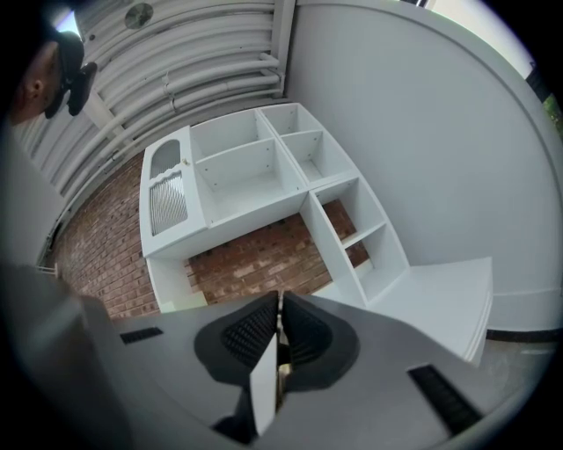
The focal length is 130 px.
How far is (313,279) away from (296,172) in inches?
22.81

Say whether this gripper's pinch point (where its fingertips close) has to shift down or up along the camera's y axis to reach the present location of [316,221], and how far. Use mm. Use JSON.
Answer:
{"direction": "up", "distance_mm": 72}

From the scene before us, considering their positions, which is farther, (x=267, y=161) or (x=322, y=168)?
(x=322, y=168)

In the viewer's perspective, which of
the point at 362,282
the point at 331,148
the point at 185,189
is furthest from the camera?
the point at 331,148

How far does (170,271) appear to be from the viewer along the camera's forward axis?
470mm

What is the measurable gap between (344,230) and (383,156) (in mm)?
536

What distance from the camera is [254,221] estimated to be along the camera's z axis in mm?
579

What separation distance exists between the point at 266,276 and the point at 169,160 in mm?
784

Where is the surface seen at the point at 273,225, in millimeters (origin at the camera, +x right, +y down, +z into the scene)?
(-66, 0, 780)

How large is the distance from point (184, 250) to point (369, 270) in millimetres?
969

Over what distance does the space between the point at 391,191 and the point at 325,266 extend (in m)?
0.644

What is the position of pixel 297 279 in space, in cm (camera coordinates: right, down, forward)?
(7.6, 30.7, 71.0)

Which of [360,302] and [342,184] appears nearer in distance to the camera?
[360,302]

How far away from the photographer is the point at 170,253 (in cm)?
45.0

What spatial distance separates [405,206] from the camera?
0.635 m

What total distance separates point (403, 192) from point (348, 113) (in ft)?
2.133

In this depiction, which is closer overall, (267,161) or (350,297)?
(350,297)

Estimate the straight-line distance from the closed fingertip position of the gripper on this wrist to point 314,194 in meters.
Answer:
0.459

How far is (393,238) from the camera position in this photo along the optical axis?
0.501m

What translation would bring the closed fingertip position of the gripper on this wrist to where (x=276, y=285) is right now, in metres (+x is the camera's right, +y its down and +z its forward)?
(-0.035, 0.276, 0.583)

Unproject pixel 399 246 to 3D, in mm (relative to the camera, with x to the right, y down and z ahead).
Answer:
(528, 97, 489)

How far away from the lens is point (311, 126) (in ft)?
2.316

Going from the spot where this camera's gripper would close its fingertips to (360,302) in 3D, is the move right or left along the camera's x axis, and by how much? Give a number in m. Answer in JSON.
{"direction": "right", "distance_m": 0.308}

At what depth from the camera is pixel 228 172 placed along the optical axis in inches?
25.66

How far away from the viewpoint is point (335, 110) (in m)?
0.791

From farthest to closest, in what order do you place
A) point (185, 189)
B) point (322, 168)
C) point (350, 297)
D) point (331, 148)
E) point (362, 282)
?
point (322, 168) > point (331, 148) > point (362, 282) > point (350, 297) > point (185, 189)

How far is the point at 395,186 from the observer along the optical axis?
659mm
